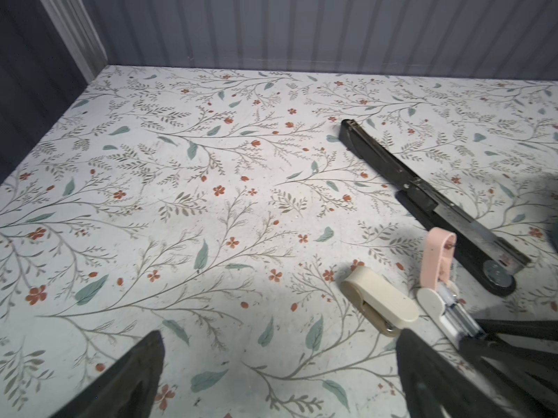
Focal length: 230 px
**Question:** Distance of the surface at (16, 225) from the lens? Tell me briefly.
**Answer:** Estimated at 27.8 cm.

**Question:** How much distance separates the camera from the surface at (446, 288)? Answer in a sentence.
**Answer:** That's 22.6 cm.

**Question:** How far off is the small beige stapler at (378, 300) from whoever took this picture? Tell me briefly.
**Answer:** Approximately 20.8 cm.

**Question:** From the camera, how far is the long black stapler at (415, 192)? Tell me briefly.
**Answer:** Somewhere near 30.0 cm.

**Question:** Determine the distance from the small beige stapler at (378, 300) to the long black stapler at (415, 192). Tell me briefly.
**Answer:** Looks like 15.9 cm.

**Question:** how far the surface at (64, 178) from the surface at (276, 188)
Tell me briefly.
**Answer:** About 29.0 cm apart.

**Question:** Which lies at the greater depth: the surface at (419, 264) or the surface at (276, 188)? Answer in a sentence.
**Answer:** My answer is the surface at (276, 188).

